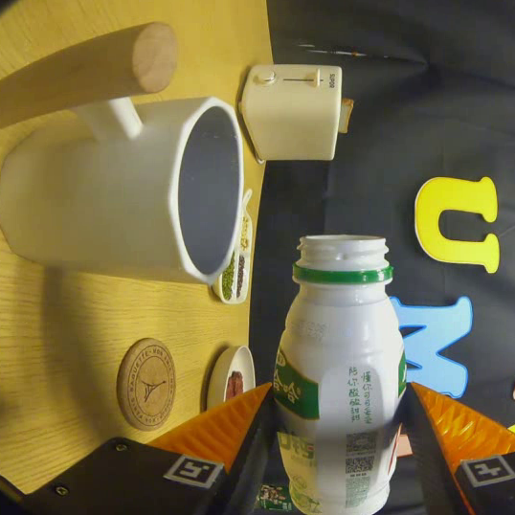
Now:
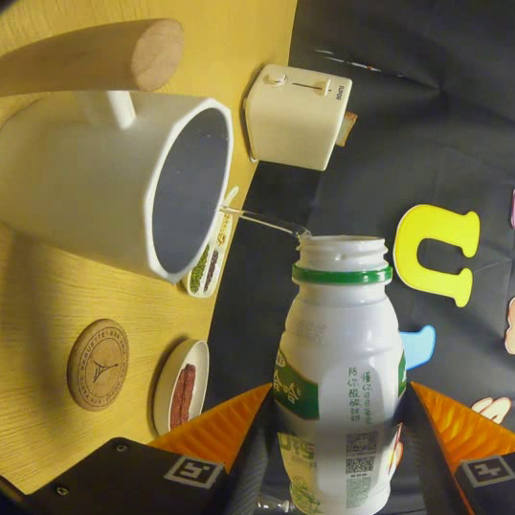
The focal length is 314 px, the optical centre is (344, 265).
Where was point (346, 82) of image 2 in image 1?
[335, 70]
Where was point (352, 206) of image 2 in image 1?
[366, 190]
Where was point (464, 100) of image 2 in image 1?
[453, 69]
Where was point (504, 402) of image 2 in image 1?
out of view
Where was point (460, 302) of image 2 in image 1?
[491, 269]
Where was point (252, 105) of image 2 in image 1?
[247, 108]
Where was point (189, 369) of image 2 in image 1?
[235, 377]
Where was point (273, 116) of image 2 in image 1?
[270, 115]
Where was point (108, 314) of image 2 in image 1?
[148, 333]
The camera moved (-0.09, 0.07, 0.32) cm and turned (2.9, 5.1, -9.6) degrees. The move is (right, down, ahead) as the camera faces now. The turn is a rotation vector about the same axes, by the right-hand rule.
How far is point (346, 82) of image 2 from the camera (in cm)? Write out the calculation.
In image 1: (335, 70)
Lens distortion: too large to triangulate
Estimated depth ~ 41.9 cm
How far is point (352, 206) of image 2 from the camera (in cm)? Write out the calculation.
In image 1: (366, 190)
Lens distortion: too large to triangulate
Estimated depth ~ 84.3 cm
